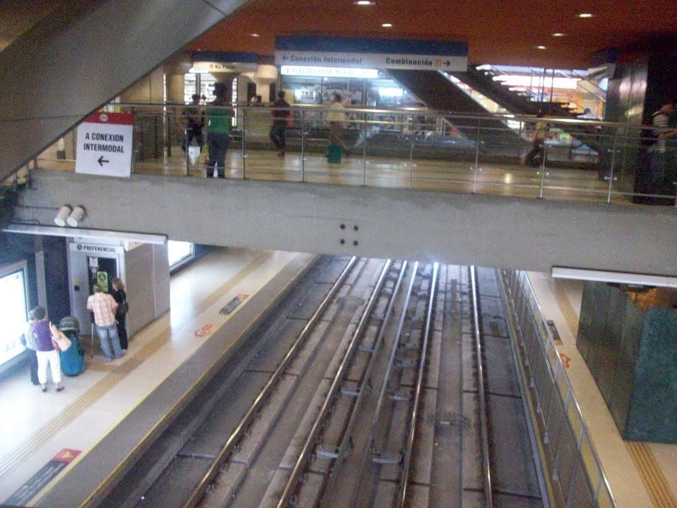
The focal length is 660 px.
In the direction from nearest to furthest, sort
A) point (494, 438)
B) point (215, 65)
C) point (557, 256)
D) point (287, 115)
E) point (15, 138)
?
point (15, 138), point (557, 256), point (494, 438), point (287, 115), point (215, 65)

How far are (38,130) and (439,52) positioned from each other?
6.72 metres

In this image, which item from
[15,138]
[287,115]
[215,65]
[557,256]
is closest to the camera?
[15,138]

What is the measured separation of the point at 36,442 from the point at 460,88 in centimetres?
1254

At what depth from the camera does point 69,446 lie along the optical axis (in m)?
7.70

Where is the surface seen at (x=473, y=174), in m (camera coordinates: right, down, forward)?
(1.84, -1.09, 8.97)

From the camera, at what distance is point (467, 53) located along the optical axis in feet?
33.9

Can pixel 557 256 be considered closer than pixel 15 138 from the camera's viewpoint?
No

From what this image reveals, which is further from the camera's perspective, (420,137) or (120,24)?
(420,137)

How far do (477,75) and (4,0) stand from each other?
13.7 metres

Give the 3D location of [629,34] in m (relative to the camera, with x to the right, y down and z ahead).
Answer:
(3.88, -2.92, 8.75)

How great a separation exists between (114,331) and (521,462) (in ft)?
20.7

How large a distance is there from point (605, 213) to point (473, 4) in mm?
2720

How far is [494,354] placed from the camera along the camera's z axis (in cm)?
1292

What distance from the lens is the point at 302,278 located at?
17.3 m

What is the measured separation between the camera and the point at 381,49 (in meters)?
10.7

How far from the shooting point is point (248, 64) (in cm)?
1527

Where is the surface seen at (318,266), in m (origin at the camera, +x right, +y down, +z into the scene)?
(-0.56, 0.37, 18.89)

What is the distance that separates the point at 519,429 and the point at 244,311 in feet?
19.4

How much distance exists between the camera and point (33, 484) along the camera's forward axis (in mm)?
6926

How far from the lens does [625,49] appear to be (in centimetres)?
1018

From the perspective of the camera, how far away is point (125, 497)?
745cm

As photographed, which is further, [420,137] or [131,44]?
[420,137]
